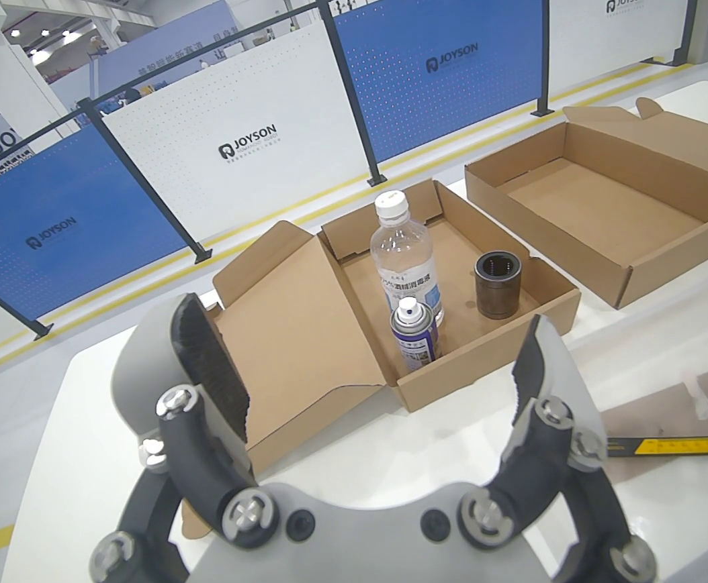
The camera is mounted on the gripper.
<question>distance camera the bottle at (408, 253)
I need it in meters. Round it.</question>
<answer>0.32</answer>
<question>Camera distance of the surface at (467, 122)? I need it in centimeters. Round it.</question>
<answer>242</answer>
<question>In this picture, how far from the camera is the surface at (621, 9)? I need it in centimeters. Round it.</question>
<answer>206</answer>
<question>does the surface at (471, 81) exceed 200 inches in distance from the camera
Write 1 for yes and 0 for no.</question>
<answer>0</answer>
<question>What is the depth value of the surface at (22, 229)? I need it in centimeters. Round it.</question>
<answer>211</answer>
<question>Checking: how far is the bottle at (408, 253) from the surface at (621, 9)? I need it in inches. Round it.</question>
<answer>128</answer>
